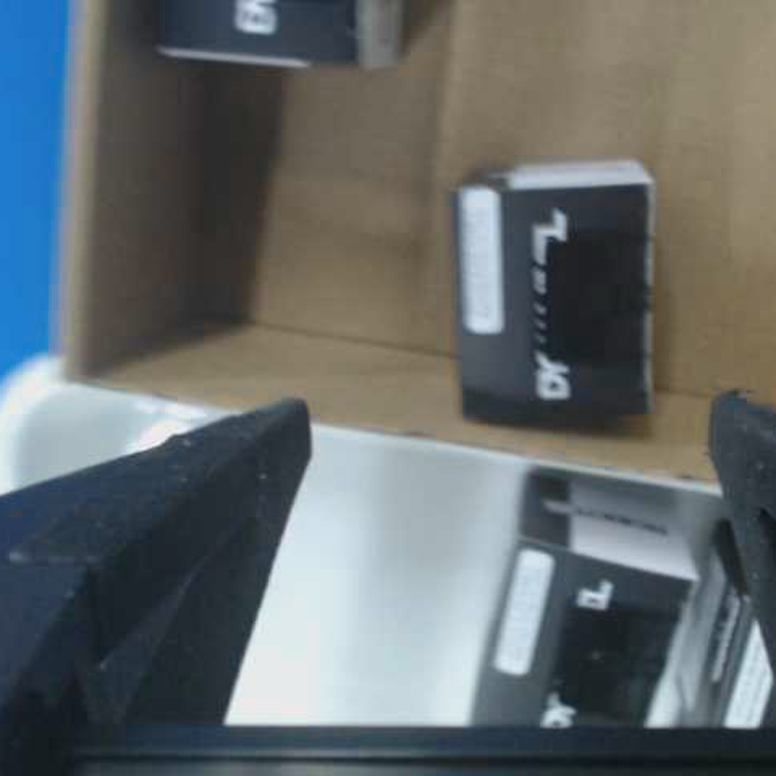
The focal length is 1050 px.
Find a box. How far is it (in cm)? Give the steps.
Pixel: (555, 295)
Endpoints: (456, 294), (652, 294)
Span in pixels = 652 - 456 = 196 px
Actual span ~ 4.6 cm
Distance = focal length * actual span / span in pixels = 1050 * 4.6 / 196 = 24.6 cm
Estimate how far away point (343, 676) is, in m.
0.34
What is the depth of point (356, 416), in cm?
25.6
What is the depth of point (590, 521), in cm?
28.5
